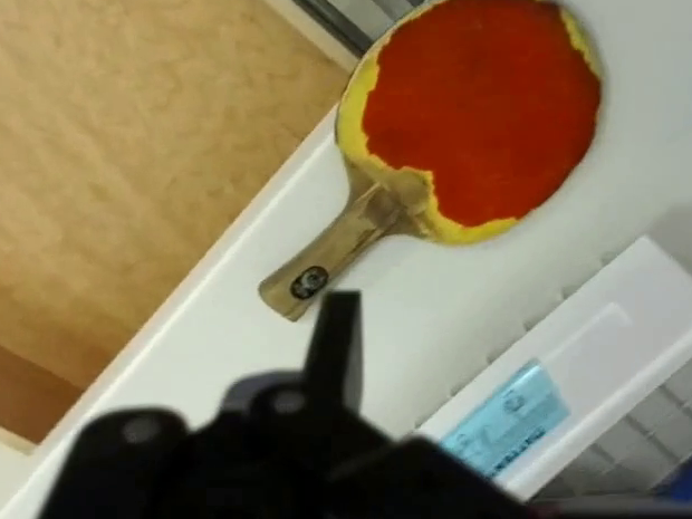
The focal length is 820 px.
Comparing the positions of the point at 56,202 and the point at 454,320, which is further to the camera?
the point at 56,202

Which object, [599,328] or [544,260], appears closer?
[599,328]

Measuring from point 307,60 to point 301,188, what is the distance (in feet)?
0.566

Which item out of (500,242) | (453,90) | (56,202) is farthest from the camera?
(56,202)

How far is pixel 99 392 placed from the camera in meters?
0.551

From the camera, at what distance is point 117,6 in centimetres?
60.1

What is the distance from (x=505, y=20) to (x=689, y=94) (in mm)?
147

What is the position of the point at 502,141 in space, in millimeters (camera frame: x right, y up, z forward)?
(99, 75, 508)

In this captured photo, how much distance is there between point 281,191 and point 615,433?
1.136 feet

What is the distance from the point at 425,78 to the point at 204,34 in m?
0.215

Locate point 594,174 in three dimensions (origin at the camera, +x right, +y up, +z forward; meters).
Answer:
(0.169, 0.058, 0.543)

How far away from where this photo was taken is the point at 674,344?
1.492 ft

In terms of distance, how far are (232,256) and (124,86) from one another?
0.197 m

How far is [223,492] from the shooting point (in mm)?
115

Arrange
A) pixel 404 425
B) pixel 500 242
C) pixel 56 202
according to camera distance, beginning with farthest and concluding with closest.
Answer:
pixel 56 202 → pixel 404 425 → pixel 500 242

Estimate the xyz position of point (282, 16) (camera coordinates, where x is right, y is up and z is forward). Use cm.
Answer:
(-4.2, 16.7, 56.1)

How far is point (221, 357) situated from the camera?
54.7cm

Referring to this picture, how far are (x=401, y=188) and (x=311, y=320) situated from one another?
0.112 m

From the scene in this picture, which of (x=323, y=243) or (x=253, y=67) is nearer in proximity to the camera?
(x=323, y=243)

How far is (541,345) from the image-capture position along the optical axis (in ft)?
1.813

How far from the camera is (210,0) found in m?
0.605

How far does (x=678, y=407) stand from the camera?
25.47 inches

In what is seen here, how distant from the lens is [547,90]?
19.68 inches
